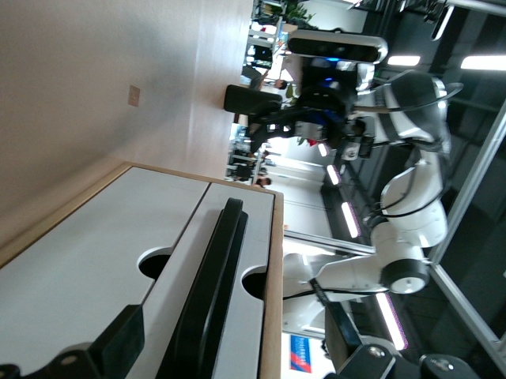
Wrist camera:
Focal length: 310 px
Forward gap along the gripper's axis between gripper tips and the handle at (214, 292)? 2.1 cm from the fingertips.
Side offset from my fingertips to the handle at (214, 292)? That's 1.4 cm left.
